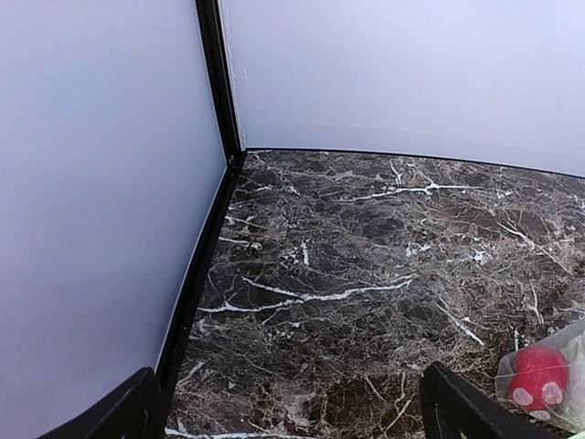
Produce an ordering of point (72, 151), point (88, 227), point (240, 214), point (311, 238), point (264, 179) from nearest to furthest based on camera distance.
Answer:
1. point (72, 151)
2. point (88, 227)
3. point (311, 238)
4. point (240, 214)
5. point (264, 179)

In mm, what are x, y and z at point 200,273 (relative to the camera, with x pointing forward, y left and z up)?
(425, 118, -73)

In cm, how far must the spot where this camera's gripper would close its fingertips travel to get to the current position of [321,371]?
25.7

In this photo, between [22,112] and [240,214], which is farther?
[240,214]

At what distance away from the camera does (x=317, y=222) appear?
47.4 centimetres

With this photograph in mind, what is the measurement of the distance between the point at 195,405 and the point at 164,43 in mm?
451

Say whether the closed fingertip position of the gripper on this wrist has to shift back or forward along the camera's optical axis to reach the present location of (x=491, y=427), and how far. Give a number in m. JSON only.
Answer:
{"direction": "back", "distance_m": 0.039}

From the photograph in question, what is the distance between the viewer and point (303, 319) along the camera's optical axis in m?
0.37

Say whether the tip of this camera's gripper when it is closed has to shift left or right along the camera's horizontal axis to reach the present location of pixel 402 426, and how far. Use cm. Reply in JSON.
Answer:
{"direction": "right", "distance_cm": 12.2}

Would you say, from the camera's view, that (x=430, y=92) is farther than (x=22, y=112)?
Yes

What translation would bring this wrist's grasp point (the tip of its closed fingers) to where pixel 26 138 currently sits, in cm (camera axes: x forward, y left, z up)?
(8.0, 19.4, 11.5)

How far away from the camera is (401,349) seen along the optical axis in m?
0.33

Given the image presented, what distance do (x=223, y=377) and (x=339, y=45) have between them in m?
0.53

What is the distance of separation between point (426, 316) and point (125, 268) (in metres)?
0.36

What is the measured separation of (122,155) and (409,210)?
0.42m

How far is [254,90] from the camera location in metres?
0.56

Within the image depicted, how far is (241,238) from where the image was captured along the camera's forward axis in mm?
462

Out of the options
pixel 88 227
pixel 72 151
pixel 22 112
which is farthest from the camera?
pixel 88 227

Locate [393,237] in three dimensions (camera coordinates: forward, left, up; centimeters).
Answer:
(44.5, -16.0, -2.5)

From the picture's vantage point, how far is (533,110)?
0.48 metres

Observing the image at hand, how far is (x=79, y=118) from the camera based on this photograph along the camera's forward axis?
0.744ft

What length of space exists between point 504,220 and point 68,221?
1.984 ft

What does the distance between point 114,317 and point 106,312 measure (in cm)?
1.5

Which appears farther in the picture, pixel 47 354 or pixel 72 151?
pixel 72 151

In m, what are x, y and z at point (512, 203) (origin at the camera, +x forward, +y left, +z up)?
(0.476, -0.421, 0.032)

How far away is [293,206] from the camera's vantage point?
1.643 ft

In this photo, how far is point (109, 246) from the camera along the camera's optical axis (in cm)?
27.9
